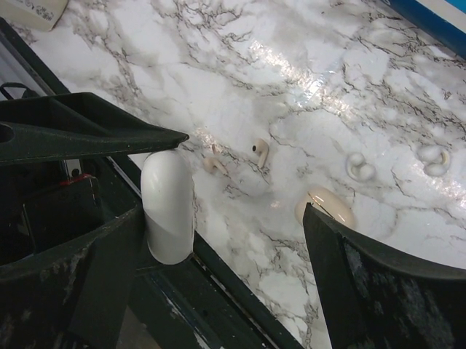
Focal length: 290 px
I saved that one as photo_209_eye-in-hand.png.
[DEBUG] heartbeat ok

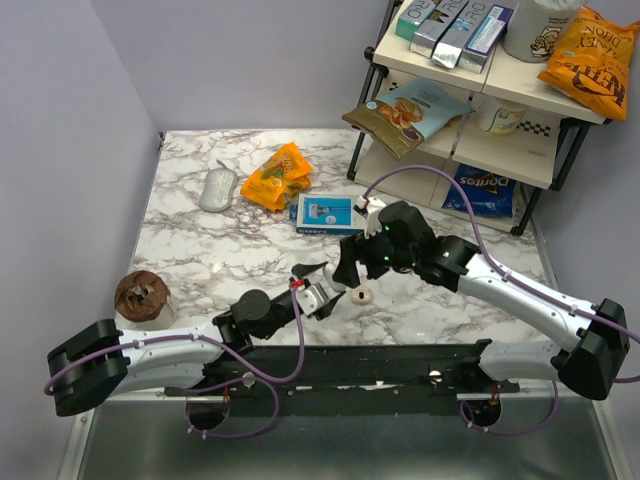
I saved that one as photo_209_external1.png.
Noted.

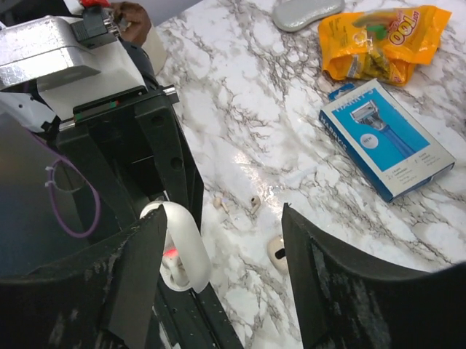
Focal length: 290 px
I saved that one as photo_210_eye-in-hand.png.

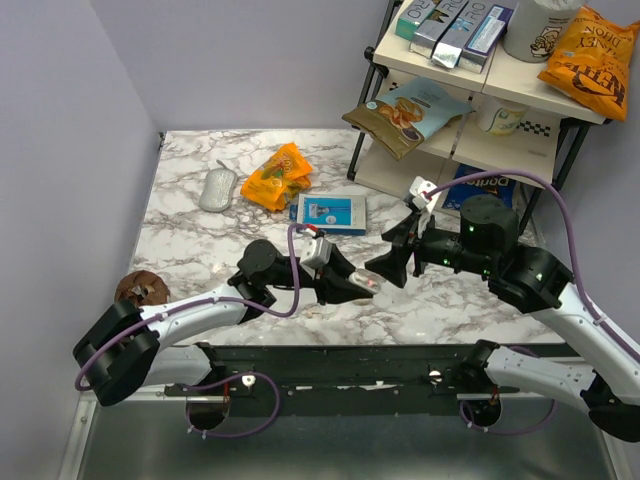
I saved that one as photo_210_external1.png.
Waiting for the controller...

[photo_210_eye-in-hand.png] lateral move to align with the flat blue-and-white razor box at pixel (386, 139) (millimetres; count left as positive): -252
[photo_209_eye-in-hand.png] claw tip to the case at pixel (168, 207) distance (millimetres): 28
